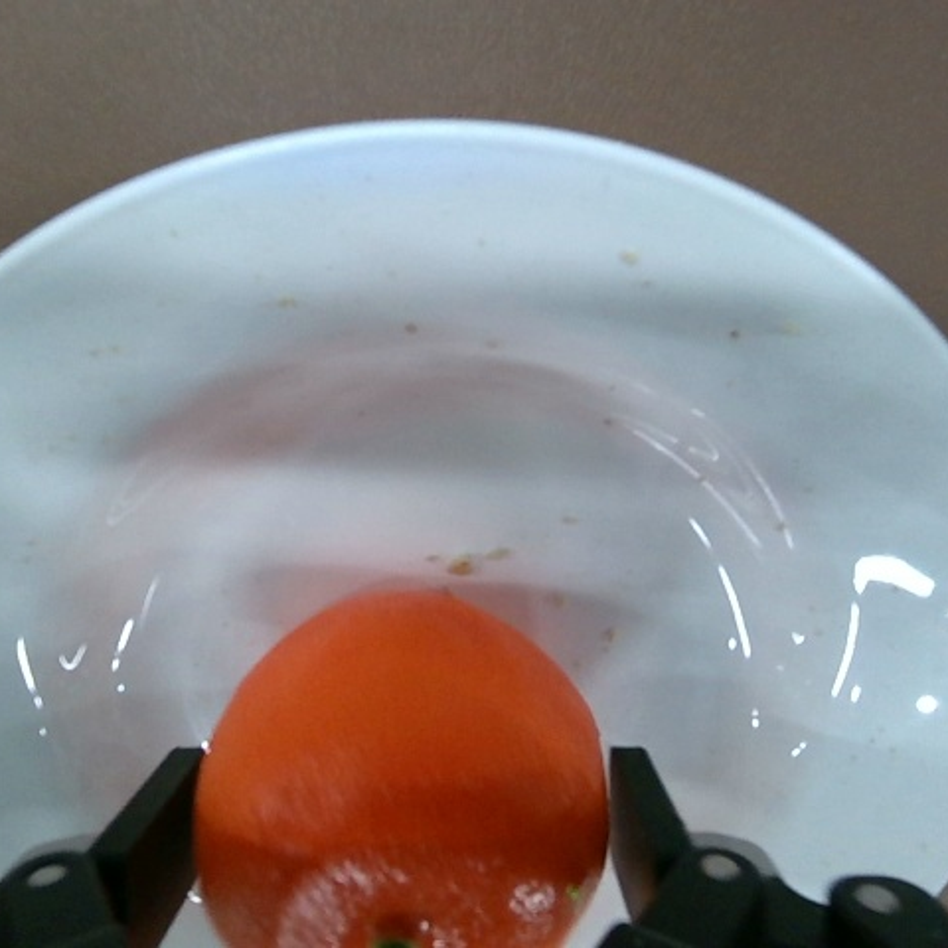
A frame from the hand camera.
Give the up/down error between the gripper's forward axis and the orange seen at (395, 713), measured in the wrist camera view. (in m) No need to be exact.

0.03 m up

